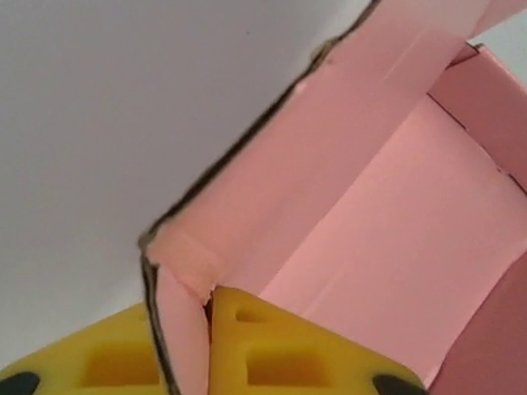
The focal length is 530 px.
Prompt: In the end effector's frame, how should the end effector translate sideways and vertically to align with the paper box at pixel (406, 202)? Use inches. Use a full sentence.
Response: In the end effector's frame, pointing the fingers straight at the paper box at pixel (406, 202) calls for a shift of 3.8 inches right and 3.1 inches down.

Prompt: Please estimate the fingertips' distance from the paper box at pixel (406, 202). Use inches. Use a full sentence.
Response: The straight-line distance between the gripper tips and the paper box is 7.6 inches.

